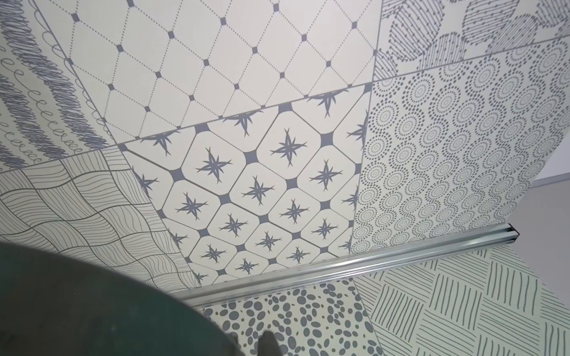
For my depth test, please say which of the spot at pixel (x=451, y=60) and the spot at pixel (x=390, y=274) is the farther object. The spot at pixel (x=390, y=274)
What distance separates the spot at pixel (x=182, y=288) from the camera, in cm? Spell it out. Sixty centimetres
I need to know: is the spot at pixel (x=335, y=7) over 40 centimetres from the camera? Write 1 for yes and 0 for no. 0
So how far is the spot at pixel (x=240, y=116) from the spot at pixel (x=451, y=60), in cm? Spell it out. Twenty-seven centimetres
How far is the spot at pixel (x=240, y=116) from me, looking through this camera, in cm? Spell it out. Thirty-six centimetres
